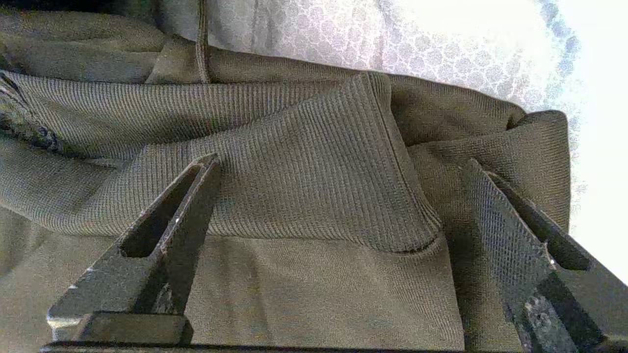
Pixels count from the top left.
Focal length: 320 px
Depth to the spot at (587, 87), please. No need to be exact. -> 13 centimetres
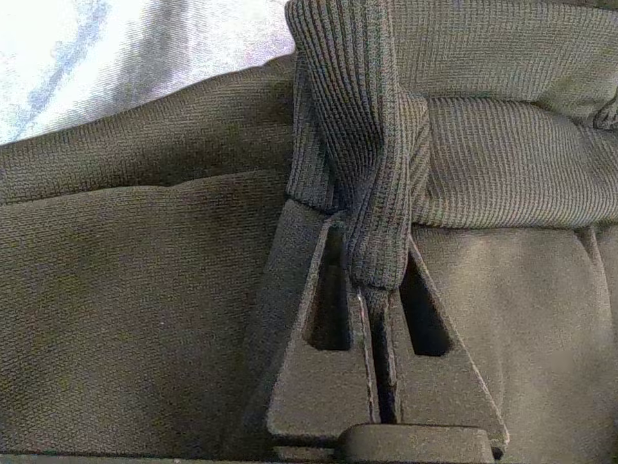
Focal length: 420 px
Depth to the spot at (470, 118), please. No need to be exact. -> 15 centimetres
